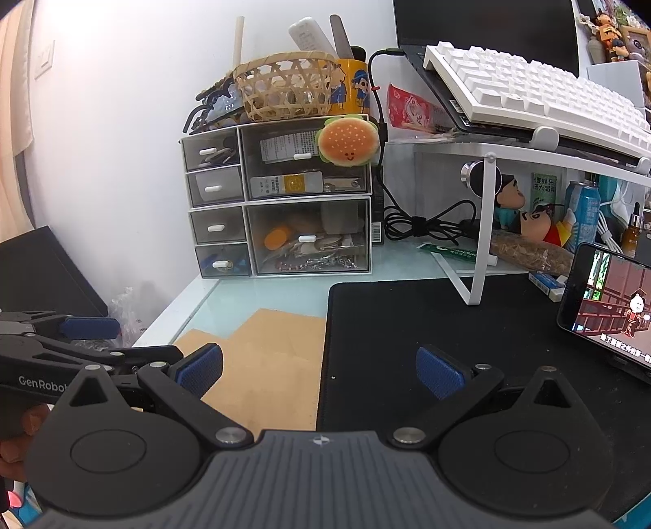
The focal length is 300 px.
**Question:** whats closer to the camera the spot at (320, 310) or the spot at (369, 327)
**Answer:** Looks like the spot at (369, 327).

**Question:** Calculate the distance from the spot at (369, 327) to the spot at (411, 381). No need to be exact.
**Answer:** Close to 73 mm.

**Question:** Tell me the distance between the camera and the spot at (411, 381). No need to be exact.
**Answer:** I'd estimate 188 mm.

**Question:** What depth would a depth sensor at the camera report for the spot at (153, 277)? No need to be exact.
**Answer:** Depth: 577 mm.

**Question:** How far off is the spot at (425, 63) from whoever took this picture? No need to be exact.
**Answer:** Approximately 258 mm.

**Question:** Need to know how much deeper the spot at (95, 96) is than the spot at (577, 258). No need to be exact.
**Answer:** by 232 mm

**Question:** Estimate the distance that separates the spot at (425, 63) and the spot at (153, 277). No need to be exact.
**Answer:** That's roughly 618 mm.

